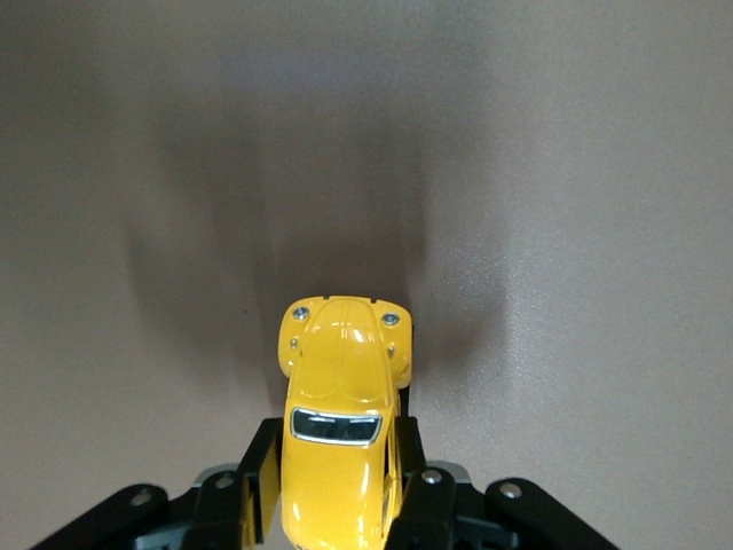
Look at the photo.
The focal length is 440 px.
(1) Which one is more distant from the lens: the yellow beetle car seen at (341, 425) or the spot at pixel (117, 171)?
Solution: I think the spot at pixel (117, 171).
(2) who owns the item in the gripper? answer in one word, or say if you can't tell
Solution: unknown
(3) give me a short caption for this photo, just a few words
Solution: yellow toy car in a robot gripper
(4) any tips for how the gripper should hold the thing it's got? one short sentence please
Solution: hold it gently by its sides so the paint doesn't get scratched.
